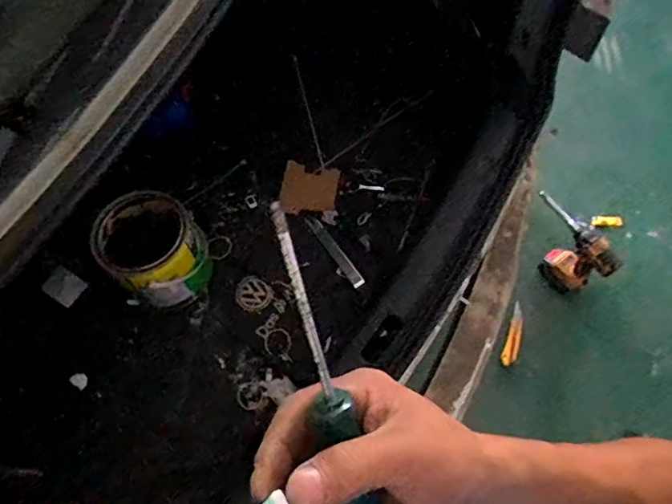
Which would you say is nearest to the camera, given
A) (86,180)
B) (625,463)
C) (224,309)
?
(625,463)

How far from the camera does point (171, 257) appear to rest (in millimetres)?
866

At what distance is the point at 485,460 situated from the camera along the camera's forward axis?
0.909ft

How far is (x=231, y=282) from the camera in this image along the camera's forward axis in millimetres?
988

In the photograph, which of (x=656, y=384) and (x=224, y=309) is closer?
(x=224, y=309)

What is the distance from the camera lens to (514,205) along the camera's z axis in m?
1.025

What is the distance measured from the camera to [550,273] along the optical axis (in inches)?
55.90

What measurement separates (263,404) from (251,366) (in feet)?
0.231

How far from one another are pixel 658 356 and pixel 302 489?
5.293ft

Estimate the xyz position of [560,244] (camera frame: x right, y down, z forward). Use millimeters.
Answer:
(563, -19, 1348)

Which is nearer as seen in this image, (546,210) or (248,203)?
(248,203)

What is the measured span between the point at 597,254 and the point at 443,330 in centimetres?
59.4

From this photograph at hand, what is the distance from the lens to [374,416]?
27.3cm

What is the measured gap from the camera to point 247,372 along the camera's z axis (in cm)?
94.8

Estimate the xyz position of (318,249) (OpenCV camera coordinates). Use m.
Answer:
(-0.033, -0.004, 1.028)

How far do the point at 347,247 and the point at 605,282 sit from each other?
77.3cm

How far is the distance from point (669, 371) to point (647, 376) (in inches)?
2.35

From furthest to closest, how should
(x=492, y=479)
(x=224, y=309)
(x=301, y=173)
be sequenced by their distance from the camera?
(x=301, y=173), (x=224, y=309), (x=492, y=479)

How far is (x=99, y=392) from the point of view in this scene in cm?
95.9

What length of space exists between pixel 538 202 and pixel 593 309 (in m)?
0.385

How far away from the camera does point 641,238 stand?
1389 mm

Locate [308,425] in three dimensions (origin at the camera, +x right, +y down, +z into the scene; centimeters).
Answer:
(-1.3, 8.4, 26.1)

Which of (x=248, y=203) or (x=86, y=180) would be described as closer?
(x=86, y=180)
